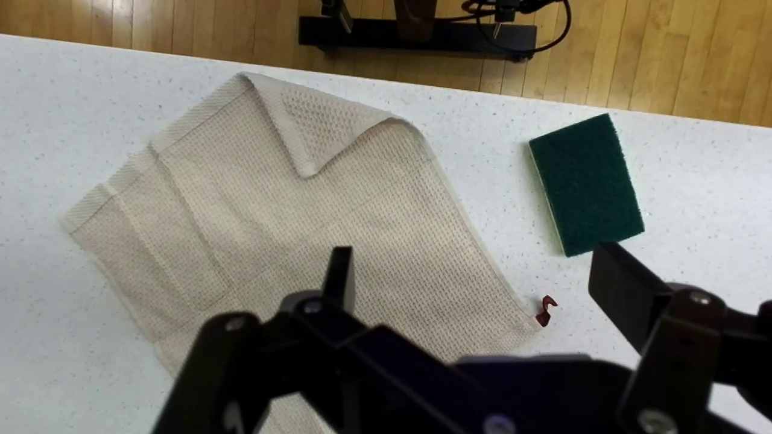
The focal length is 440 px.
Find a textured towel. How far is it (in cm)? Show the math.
Location: (287, 172)
Edge pixels: (163, 363), (437, 167)
Span in the image = √((437 − 163)² + (363 − 167)²) = 337 px
Physical span ≈ 33.1 cm
Depth = focal length × physical span / span in the image = 440 × 33.1 / 337 = 43.2 cm
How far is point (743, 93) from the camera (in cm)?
117.2
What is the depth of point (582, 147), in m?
0.38
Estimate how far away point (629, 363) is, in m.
0.42
